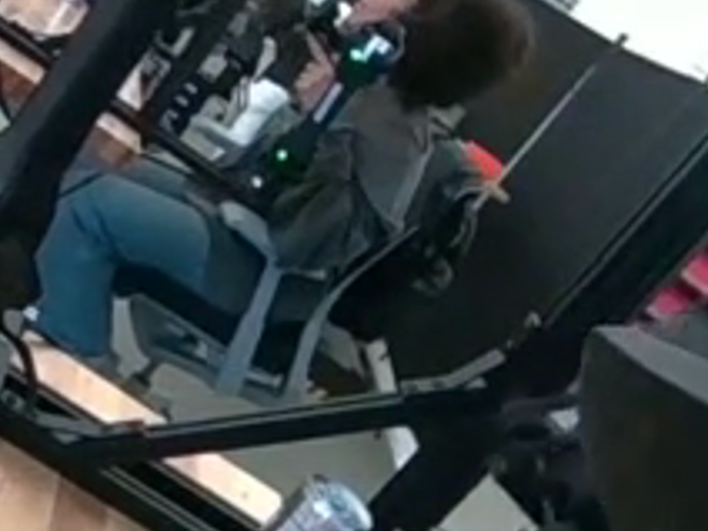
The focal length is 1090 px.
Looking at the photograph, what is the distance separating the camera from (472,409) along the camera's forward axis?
837 millimetres

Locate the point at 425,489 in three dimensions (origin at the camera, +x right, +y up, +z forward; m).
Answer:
(0.048, -0.167, 0.854)

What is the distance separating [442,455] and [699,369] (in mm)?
758

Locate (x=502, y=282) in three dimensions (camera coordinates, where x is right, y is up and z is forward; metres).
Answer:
(0.528, -0.057, 4.316)

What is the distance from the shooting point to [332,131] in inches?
86.20

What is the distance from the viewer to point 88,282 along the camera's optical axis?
2.278m

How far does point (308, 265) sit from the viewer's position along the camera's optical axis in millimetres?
2252

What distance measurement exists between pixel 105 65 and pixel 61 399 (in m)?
0.292

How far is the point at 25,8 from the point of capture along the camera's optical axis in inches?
75.76

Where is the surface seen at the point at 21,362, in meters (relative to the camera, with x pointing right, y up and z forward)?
(-0.255, -0.076, 0.807)

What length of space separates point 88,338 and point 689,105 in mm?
2942

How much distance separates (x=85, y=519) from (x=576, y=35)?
14.870 feet

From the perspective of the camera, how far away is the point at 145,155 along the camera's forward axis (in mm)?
2032

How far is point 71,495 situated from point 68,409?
0.082m

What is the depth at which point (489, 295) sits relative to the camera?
4.311 m

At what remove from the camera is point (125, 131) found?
197.6 centimetres

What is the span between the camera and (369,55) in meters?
2.211
